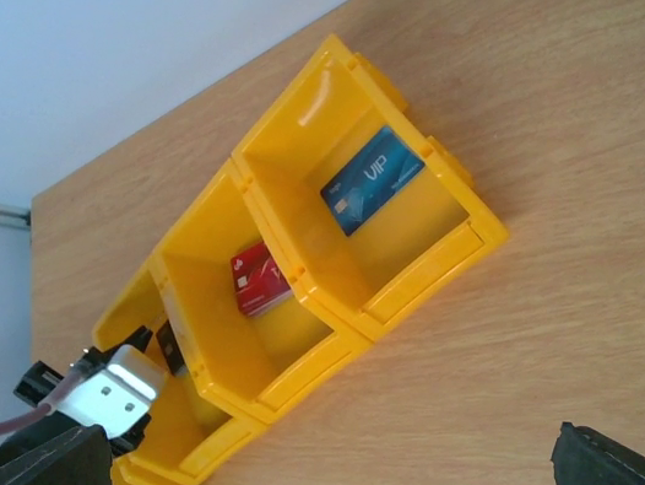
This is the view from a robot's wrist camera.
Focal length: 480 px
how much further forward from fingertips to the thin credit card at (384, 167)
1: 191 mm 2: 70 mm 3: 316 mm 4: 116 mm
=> 3: 316 mm
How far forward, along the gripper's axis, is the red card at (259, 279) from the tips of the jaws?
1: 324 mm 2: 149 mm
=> 1: 324 mm
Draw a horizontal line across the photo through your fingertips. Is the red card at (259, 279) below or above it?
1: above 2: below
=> 1: above
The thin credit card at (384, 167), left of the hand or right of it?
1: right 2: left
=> 1: right
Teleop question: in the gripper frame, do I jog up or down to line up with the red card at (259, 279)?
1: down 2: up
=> 1: down
